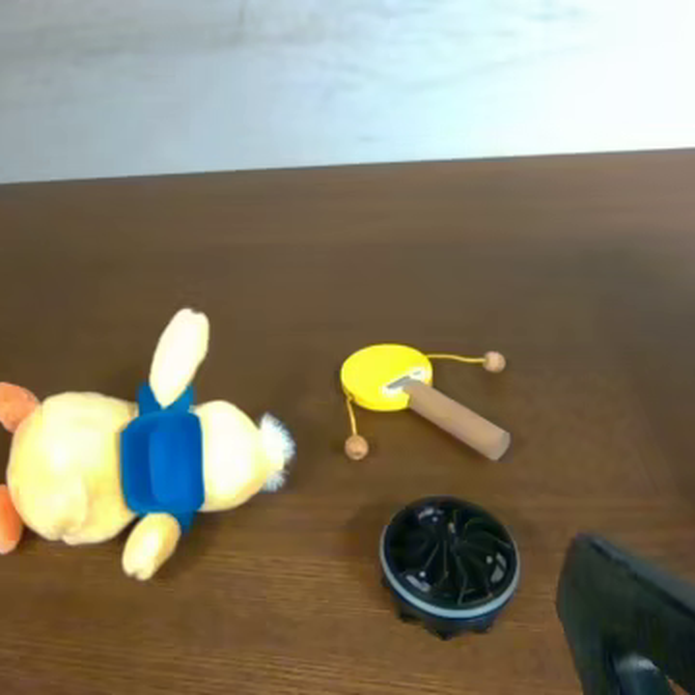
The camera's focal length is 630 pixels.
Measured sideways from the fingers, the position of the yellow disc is 61 mm to the right.
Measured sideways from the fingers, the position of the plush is 50 mm to the left.
